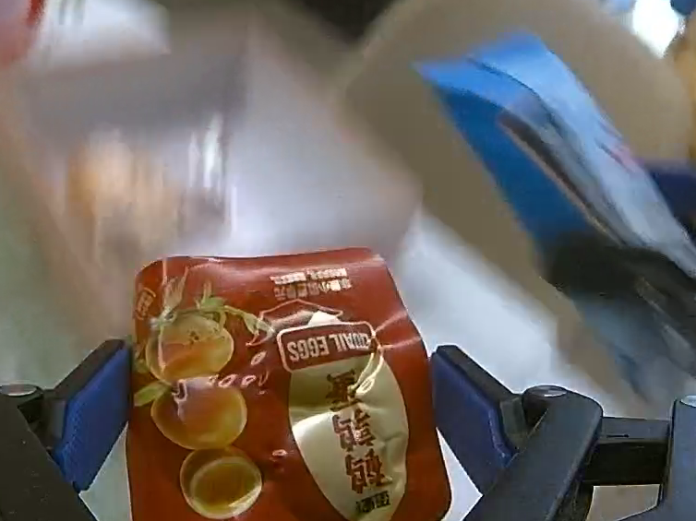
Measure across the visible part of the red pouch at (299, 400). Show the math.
Actual span: about 5.9 cm
Edge pixels: (130, 408), (430, 394)
Span in pixels = sqrt((430 - 130)^2 + (408 - 394)^2) = 300 px
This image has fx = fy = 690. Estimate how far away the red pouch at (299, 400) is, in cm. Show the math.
Distance = focal length * actual span / span in pixels = 690 * 5.9 / 300 = 13.6 cm
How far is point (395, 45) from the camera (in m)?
0.803
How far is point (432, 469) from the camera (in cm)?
12.7
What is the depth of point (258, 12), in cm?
240.2
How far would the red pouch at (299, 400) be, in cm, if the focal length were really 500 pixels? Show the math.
Distance = focal length * actual span / span in pixels = 500 * 5.9 / 300 = 9.8 cm
